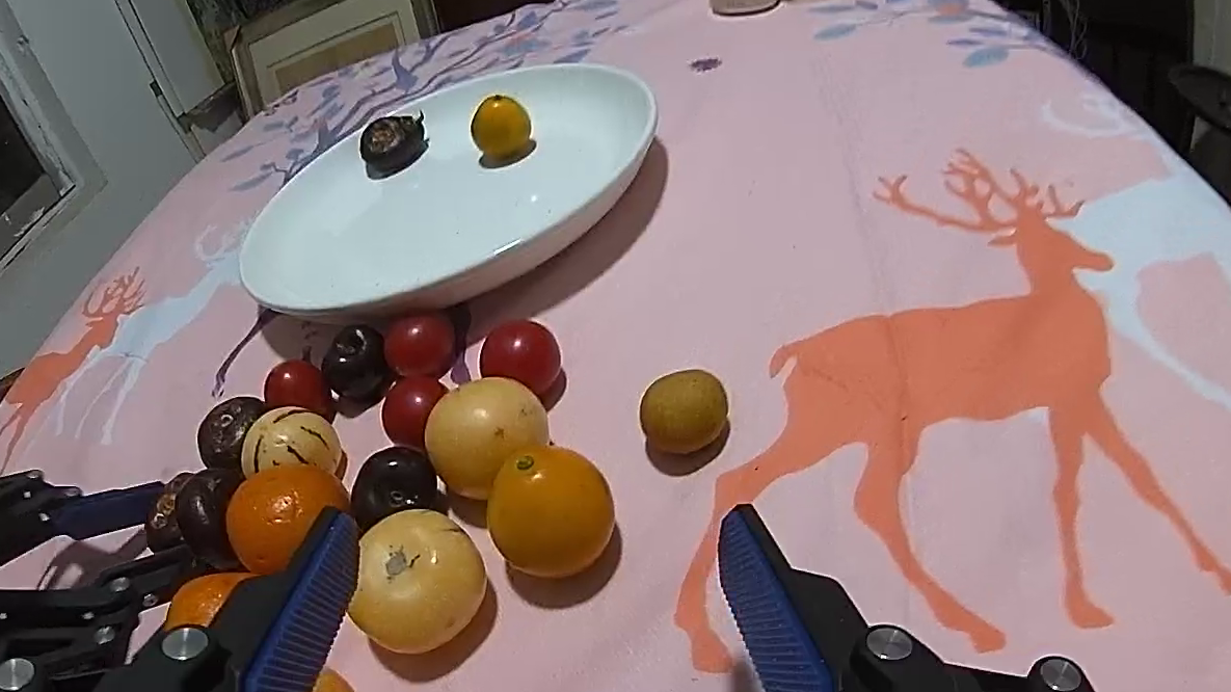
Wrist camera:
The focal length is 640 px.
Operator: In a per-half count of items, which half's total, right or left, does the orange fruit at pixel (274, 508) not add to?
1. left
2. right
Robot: 2.
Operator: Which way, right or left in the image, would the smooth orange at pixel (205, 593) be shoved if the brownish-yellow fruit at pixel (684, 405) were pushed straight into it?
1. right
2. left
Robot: 2.
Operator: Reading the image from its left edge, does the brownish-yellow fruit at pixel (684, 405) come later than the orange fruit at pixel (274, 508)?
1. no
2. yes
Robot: 2.
